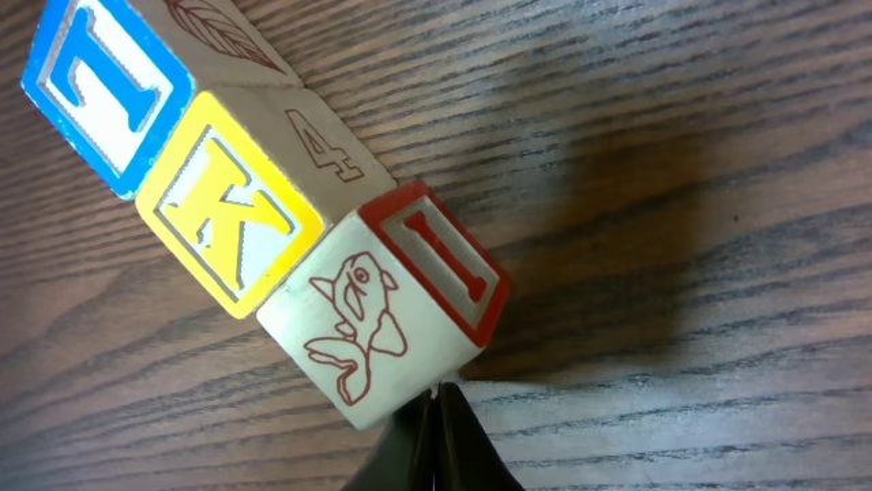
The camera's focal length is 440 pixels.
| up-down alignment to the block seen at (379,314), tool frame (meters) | 0.035 up |
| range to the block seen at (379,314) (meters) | 0.065 |
